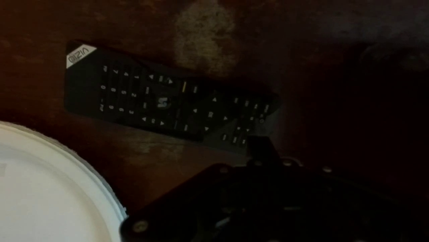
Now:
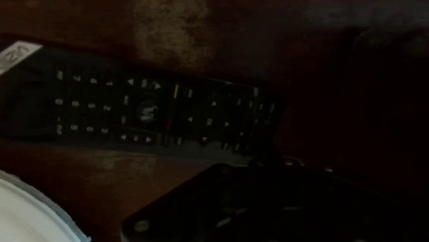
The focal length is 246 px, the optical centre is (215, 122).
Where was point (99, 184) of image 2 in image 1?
[135, 164]
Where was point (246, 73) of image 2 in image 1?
[264, 78]
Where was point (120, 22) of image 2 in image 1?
[164, 33]
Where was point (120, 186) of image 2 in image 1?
[152, 167]
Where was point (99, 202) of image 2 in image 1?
[134, 180]
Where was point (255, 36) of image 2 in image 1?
[273, 47]
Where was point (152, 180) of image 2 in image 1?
[179, 165]
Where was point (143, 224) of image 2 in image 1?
on the gripper
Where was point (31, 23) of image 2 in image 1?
[98, 32]
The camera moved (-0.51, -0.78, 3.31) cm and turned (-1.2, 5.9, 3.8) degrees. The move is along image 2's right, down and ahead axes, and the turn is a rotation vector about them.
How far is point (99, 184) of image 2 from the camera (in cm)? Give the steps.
Match in image 1: (135, 164)
Lens distortion: small
With the camera's turn undone = (135, 164) rotated by (1.2, -5.9, -3.8) degrees = (109, 167)
Parallax in y = 167 − 184 = -17 px
Pixels from centre = 167 − 122 = 45 px
Depth = (focal length × move down − pixels from centre × move ahead) / parallax = (246 × (-0.78) − 45 × 3.31) / (-17) = (-191.88 − 148.95) / (-17) = -340.83 / (-17) = 20.0 cm
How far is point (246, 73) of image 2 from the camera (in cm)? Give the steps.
Match in image 1: (264, 78)
Lens distortion: small
With the camera's turn undone = (264, 78) rotated by (1.2, -5.9, -3.8) degrees = (235, 71)
Parallax in x = 235 − 246 = -11 px
Pixels from centre = 235 − 215 = 20 px
Depth = (focal length × move right − pixels from centre × move ahead) / parallax = (246 × (-0.51) − 20 × 3.31) / (-11) = (-125.46 − 66.2) / (-11) = -191.66 / (-11) = 17.4 cm
